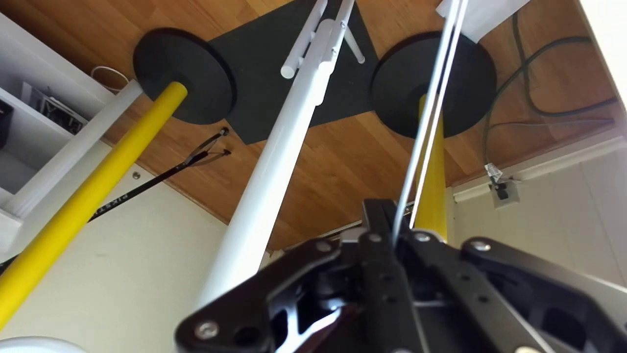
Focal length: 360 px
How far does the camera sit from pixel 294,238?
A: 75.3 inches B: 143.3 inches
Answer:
A
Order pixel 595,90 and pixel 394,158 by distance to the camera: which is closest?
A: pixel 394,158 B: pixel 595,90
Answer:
B
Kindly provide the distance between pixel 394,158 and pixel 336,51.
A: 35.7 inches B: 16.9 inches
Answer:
A
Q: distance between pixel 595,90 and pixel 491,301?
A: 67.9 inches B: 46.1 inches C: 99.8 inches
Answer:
B
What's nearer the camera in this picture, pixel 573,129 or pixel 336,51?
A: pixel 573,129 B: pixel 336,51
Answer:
B
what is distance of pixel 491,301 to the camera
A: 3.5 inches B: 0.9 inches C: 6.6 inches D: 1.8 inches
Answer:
A
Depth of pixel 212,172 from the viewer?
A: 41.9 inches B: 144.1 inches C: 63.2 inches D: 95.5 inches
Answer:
C
